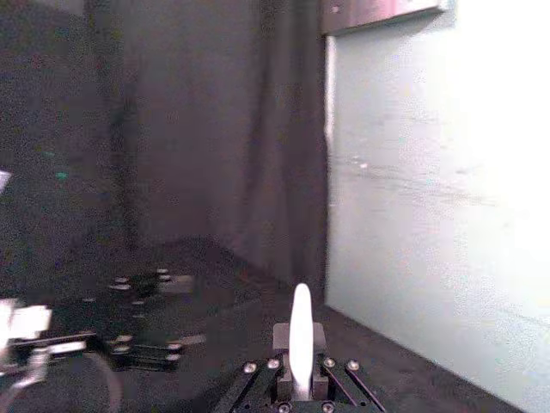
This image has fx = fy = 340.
Measured from the camera, the spot at (222,331) is 482 millimetres away.
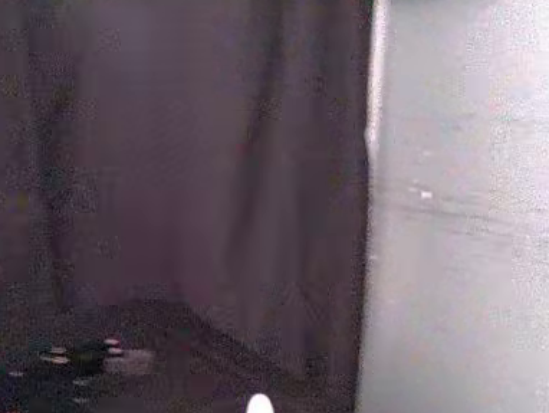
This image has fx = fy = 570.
Measured from the camera, the spot at (0,183) is 748 millimetres away.
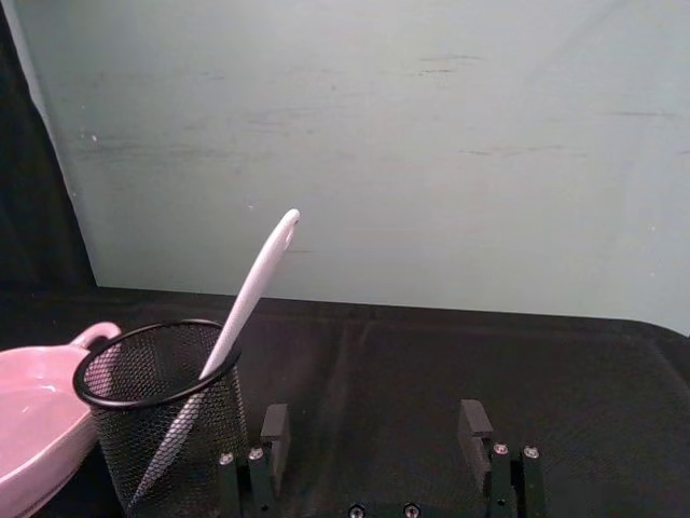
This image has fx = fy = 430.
Measured from the camera, the spot at (79,148) is 877 millimetres away.
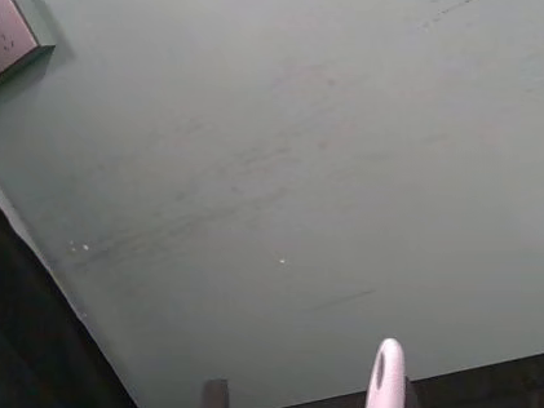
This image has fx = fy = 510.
Measured from the camera, the spot at (370,357) is 796 millimetres away.
